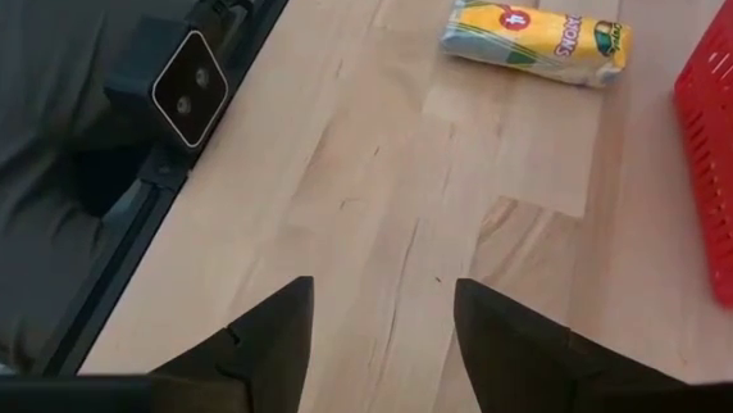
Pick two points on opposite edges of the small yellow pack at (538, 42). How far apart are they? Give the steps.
True span ≈ 9.2 cm
Edges: (447, 27), (626, 58)
Span in pixels = √((626 - 447)² + (58 - 27)²) = 182 px
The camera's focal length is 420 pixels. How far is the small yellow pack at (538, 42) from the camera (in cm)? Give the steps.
Distance from the camera = focal length · true span / span in pixels = 420 · 9.2 / 182 = 21.2 cm
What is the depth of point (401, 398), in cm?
17.4
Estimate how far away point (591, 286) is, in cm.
18.9
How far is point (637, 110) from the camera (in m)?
0.225
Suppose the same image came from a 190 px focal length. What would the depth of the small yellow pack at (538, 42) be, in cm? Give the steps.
Distance from the camera = focal length · true span / span in pixels = 190 · 9.2 / 182 = 9.6 cm
